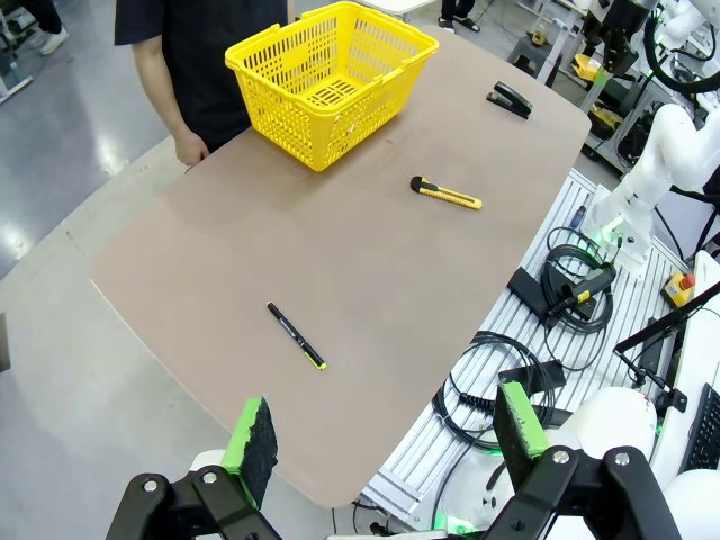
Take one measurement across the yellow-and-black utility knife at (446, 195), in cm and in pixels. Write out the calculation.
True size ~ 14.4 cm
Edge pixels: (410, 181), (480, 208)
Size in the image = sqrt((480 - 410)**2 + (208 - 181)**2) = 75 px
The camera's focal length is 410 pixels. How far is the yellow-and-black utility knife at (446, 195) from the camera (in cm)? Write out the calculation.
Distance from the camera = focal length * true size / size in the image = 410 * 14.4 / 75 = 78.7 cm
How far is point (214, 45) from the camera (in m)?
0.77
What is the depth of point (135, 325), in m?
0.58
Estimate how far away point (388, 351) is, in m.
0.62
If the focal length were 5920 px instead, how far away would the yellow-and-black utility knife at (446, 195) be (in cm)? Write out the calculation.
Distance from the camera = focal length * true size / size in the image = 5920 * 14.4 / 75 = 1136.6 cm
